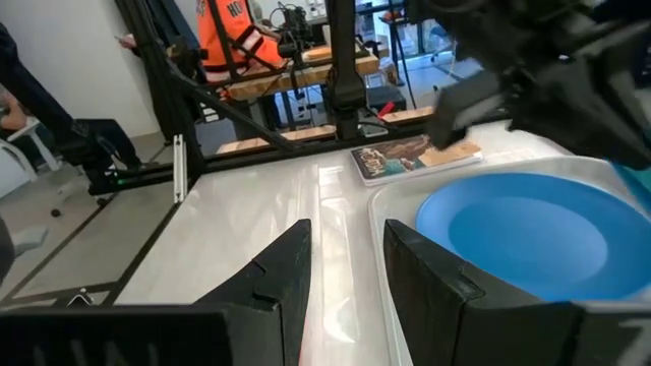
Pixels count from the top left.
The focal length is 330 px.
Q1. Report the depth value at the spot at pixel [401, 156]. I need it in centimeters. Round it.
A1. 67 centimeters

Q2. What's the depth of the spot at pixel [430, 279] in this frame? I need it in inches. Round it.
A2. 3 inches

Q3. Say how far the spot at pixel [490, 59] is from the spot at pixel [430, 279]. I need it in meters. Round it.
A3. 0.22 meters

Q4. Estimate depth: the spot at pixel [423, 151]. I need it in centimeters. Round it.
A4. 66 centimeters

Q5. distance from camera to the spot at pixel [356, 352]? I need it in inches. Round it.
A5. 13 inches

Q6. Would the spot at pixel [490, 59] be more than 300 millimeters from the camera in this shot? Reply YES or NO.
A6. NO

